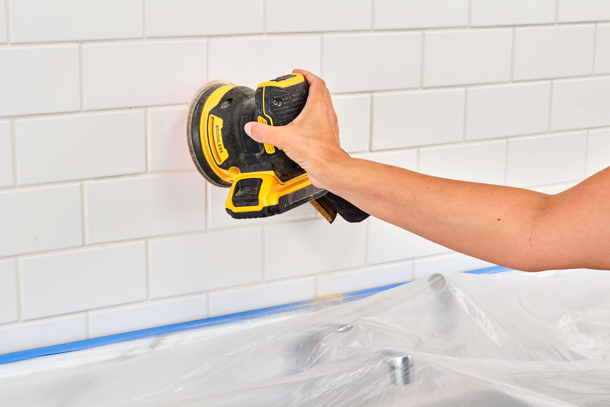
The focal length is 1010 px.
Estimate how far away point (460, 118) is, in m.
1.39
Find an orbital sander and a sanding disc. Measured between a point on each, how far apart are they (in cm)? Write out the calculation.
Orbital sander: pixel (251, 157), depth ~ 115.7 cm
Sanding disc: pixel (196, 135), depth ~ 117.8 cm
Difference in the image plane ~ 7.0 cm
Depth difference = 117.8 - 115.7 = 2.1 cm
Total distance = sqrt(difference in the image plane**2 + depth difference**2) = sqrt(7.0**2 + 2.1**2) = 7.3 cm
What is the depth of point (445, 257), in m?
1.44
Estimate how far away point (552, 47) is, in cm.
143.8
